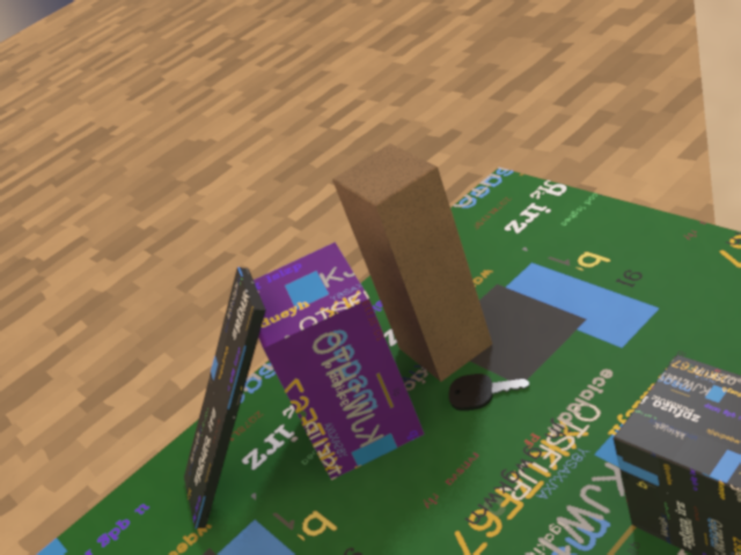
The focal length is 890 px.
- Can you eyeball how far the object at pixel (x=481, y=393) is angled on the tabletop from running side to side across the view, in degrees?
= 7
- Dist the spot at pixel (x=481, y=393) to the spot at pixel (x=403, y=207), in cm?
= 13.0
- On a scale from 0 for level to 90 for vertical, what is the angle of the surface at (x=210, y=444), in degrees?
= 55
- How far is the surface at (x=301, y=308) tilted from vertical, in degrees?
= 90
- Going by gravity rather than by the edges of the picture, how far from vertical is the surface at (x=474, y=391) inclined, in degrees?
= 90
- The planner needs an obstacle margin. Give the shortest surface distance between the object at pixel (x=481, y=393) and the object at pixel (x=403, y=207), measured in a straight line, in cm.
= 0.8
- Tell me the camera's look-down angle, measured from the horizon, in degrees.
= 36
